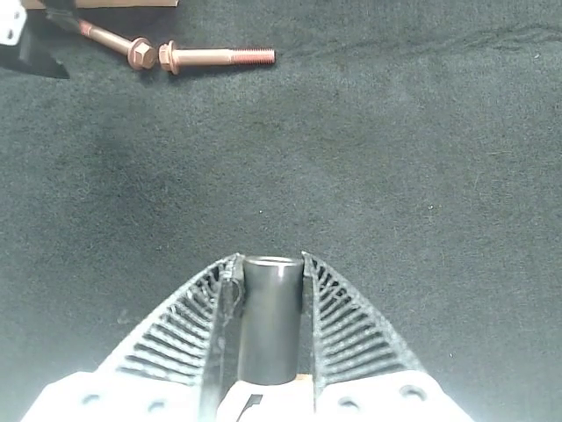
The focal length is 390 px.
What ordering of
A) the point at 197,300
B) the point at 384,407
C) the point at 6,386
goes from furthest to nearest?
the point at 6,386, the point at 197,300, the point at 384,407

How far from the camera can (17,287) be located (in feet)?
0.848

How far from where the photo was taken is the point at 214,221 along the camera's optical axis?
25.8cm

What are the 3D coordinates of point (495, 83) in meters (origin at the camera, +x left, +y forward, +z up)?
(-0.134, 0.262, 0.084)

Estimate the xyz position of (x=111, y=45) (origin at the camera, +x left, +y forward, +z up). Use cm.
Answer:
(12.4, 27.3, 11.4)

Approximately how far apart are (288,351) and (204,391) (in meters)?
0.043

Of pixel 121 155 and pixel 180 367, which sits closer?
pixel 180 367

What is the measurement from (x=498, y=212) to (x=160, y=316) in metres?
0.223

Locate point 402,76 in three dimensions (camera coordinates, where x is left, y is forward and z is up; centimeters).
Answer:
(-7.4, 26.5, 9.0)

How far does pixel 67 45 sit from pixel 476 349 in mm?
339

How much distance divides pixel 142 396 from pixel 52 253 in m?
0.227

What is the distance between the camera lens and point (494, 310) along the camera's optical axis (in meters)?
0.241

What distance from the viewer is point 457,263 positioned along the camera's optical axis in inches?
9.68

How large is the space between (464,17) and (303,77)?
117mm

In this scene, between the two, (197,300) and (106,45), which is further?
(106,45)

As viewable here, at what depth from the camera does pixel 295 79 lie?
0.269 metres

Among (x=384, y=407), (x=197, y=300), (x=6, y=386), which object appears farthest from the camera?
(x=6, y=386)

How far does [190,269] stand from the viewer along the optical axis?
0.254 meters

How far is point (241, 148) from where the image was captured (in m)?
0.264

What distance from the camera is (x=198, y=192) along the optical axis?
0.857 feet

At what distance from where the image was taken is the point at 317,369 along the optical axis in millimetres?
86

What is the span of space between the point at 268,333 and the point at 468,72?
0.231 meters
